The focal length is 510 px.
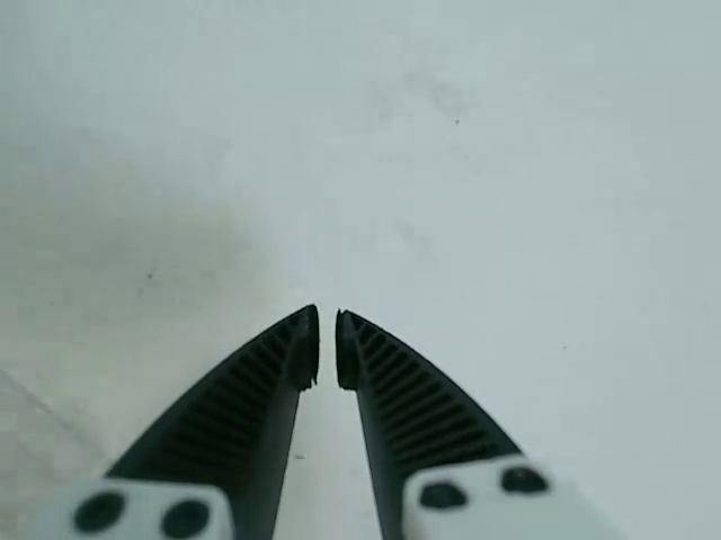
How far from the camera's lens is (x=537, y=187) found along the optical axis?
0.19 m

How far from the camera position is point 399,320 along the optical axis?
18.4cm

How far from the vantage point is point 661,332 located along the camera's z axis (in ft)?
0.68

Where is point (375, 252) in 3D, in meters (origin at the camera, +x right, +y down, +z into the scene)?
(0.001, -0.006, 0.181)

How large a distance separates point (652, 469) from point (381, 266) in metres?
0.14

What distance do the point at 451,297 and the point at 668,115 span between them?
0.371 ft

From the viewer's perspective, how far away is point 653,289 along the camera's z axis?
0.674ft

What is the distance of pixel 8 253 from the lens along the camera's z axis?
0.15 meters

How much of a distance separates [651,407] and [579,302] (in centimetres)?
5.7

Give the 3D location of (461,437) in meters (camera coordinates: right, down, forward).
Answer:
(0.016, 0.031, 0.094)

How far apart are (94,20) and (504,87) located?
0.453 ft

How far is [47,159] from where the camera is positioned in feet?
0.51

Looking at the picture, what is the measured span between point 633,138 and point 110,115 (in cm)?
18.7

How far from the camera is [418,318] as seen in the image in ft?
0.61

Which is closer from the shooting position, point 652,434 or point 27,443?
point 27,443

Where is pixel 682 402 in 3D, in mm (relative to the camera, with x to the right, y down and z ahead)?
(129, 55, 212)

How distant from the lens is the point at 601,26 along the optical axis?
0.19 metres

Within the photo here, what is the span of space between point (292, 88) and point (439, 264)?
0.08 m

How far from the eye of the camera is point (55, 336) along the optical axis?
16.4cm
